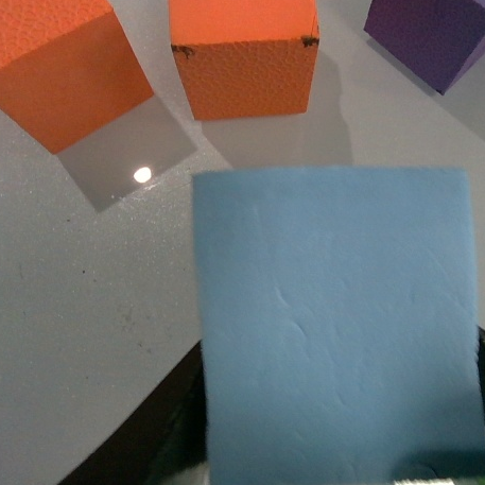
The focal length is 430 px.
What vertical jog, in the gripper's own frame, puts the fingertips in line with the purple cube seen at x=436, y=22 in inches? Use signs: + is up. +2.3
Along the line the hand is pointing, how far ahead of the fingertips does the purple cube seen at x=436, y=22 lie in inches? 5.8
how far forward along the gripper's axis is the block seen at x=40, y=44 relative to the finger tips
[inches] 3.8
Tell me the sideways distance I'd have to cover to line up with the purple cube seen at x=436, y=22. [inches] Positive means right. +2.4
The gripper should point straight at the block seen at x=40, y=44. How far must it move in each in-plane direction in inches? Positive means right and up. [-4.0, +2.1]
